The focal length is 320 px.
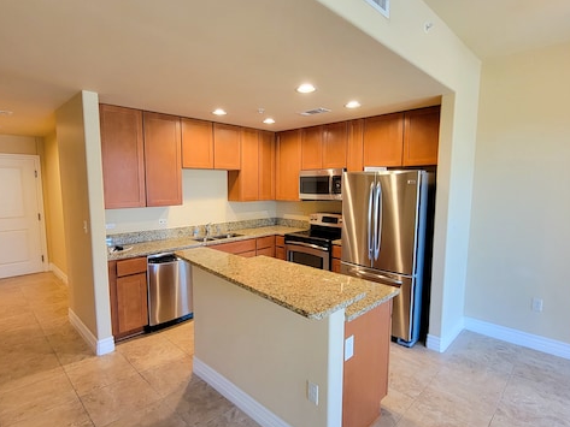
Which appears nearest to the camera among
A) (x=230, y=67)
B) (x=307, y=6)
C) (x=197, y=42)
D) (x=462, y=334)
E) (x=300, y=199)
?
(x=307, y=6)

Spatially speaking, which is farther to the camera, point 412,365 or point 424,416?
point 412,365

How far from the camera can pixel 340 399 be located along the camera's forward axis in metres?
1.75

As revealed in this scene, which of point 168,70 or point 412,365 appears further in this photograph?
point 412,365

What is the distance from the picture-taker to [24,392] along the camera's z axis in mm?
2394

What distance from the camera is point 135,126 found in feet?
10.8

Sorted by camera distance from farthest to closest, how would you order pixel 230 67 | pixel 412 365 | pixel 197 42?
pixel 412 365, pixel 230 67, pixel 197 42

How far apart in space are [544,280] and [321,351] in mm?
2607

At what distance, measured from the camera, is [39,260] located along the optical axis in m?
5.43

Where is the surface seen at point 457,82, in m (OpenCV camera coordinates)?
(1.44, -1.10, 2.76)

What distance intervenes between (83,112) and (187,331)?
2.34 metres

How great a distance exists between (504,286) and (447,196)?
3.91 ft

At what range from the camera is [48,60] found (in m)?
1.98

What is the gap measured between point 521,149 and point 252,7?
2.89 metres

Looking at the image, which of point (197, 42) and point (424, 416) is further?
point (424, 416)

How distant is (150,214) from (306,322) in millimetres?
2832

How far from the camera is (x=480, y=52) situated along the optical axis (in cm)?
295

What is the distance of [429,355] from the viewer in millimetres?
3023

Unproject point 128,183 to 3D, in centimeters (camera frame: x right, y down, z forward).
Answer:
(-164, -31, 331)

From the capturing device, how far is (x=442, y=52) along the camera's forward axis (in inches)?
96.0

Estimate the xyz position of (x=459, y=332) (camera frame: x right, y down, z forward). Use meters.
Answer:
(1.83, 1.26, 3.46)

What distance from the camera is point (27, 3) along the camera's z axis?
135 cm

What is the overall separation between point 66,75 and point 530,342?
15.0 feet
